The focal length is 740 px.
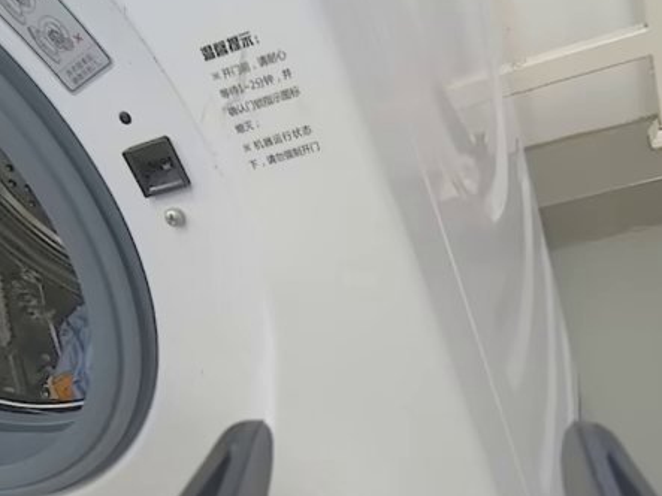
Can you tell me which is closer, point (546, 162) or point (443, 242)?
point (443, 242)

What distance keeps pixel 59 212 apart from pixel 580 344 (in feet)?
2.217

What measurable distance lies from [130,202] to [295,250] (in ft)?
0.274

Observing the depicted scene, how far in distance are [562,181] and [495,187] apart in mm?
596

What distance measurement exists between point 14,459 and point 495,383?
0.988 feet

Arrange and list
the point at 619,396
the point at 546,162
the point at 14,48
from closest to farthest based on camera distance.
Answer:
the point at 14,48
the point at 619,396
the point at 546,162

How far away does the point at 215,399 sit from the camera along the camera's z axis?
0.382 m

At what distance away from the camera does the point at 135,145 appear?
0.321m

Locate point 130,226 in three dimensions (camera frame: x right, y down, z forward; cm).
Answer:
(-9.0, -0.9, 34.3)

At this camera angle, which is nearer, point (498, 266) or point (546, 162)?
point (498, 266)

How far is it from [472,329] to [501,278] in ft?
0.381

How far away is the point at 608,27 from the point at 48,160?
0.913 meters

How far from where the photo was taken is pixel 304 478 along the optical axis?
36.8 centimetres

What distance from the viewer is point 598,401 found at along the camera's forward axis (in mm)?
757

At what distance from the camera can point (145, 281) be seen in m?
0.361

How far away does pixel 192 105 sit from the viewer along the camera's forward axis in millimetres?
285

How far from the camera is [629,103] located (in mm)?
1090

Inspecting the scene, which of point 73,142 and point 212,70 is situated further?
point 73,142

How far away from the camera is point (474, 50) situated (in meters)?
0.512

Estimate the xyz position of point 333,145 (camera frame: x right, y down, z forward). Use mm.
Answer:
(2, -38, 279)

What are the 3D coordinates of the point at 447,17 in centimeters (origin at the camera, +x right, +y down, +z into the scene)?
(6.9, -13.4, 43.7)

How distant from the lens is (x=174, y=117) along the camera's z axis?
0.309 meters

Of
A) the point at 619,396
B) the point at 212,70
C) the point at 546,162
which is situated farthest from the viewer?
the point at 546,162
